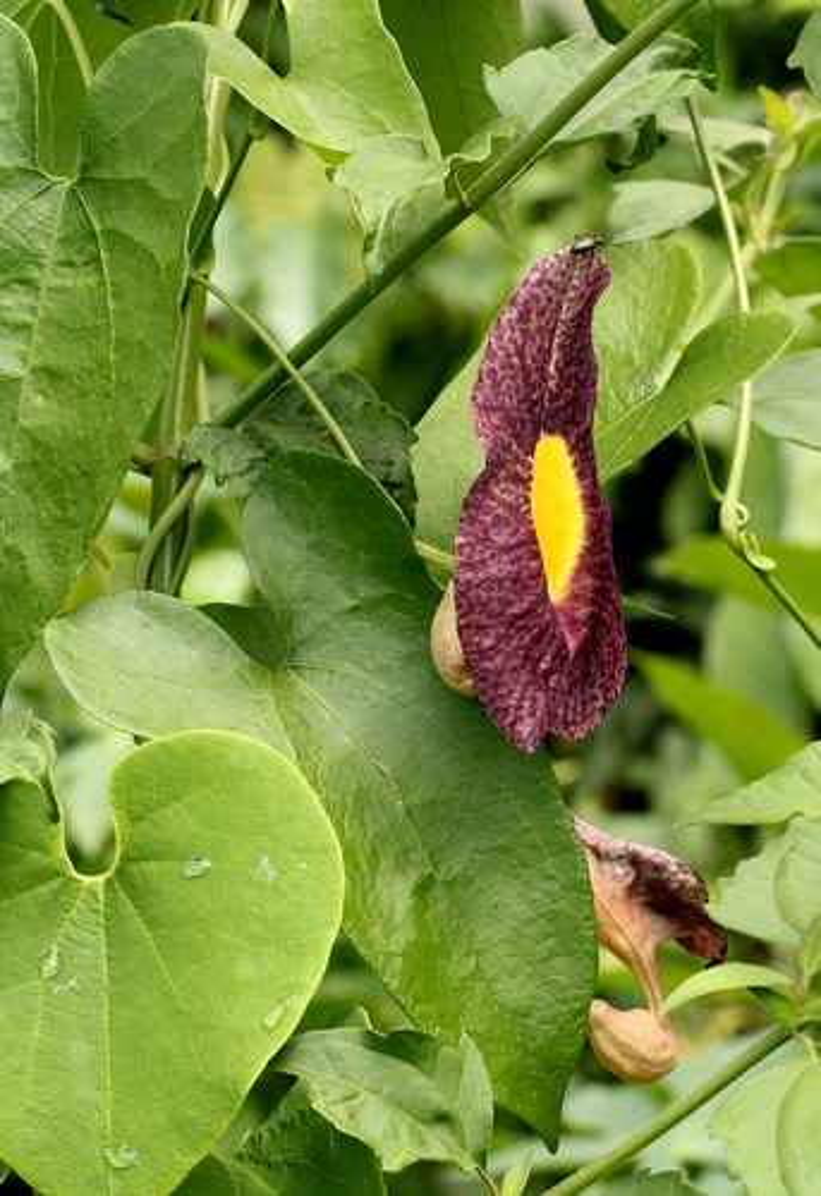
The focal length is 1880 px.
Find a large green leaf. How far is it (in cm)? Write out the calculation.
Pixel: (379, 769)
Edges: (245, 515), (580, 1046)
Apparent span = √((580 - 245)² + (1046 - 515)²) = 628 px
Actual span ≈ 10.1 cm
Distance from the camera = focal length × actual span / apparent span = 1880 × 10.1 / 628 = 30.2 cm
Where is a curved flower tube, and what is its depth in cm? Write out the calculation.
Pixel: (542, 517)
Edges: (537, 747), (551, 254)
Apparent span = √((551 - 537)² + (747 - 254)²) = 493 px
Actual span ≈ 7.7 cm
Distance from the camera = focal length × actual span / apparent span = 1880 × 7.7 / 493 = 29.4 cm
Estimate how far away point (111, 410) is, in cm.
29.1
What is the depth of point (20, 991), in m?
0.27
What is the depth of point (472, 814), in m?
0.30
